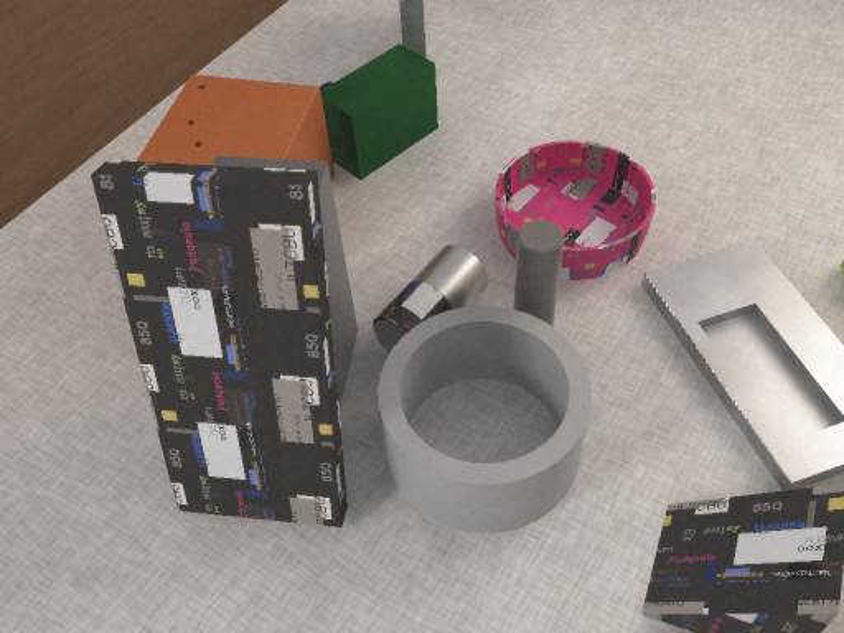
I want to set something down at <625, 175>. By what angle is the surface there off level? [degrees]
86
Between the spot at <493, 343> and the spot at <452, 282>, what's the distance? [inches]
1.8
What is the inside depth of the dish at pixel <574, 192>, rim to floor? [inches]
1.0
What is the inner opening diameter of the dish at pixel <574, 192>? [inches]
3.4
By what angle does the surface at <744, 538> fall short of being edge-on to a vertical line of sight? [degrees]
44
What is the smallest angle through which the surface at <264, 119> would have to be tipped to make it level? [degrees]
0
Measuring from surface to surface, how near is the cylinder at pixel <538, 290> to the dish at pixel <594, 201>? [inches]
1.2
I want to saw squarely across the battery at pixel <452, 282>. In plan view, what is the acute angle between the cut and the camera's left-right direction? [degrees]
40
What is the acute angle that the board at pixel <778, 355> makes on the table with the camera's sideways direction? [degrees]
71
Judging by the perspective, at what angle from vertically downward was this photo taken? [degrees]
39
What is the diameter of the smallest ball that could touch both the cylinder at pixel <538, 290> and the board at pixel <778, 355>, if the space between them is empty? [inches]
2.4
